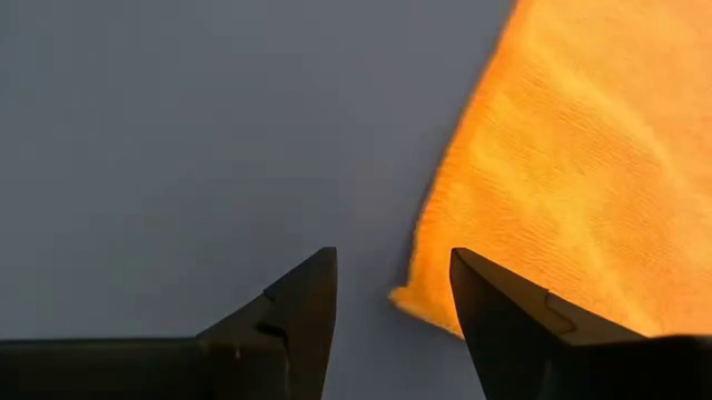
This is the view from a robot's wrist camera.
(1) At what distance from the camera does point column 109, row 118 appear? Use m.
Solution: About 0.123 m
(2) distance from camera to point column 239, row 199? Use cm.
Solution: About 12.5 cm
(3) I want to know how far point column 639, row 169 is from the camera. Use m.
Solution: About 0.142 m
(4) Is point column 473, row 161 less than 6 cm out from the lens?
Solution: No
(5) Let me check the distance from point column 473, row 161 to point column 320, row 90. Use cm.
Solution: About 6.3 cm
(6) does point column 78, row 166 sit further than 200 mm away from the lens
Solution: No
